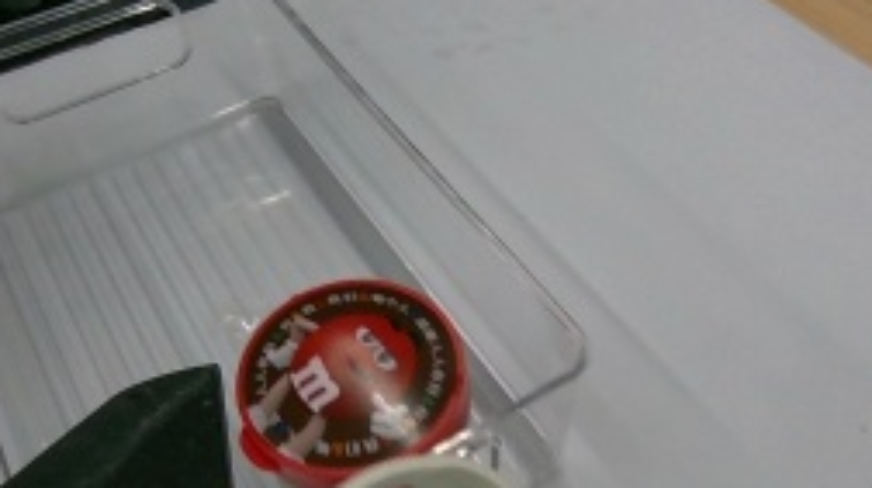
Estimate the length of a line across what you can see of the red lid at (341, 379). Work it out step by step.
True size ≈ 6.4 cm
Edge pixels: (243, 419), (459, 333)
Size in the image = √((459 − 243)² + (419 − 333)²) = 232 px
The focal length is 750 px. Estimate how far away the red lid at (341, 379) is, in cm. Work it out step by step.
Depth = focal length × true size ÷ size in the image = 750 × 6.4 ÷ 232 = 20.7 cm
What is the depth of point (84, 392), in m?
0.29
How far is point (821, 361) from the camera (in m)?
0.30
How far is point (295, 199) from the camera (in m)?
0.35
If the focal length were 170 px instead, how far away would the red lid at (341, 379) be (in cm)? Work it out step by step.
Depth = focal length × true size ÷ size in the image = 170 × 6.4 ÷ 232 = 4.7 cm
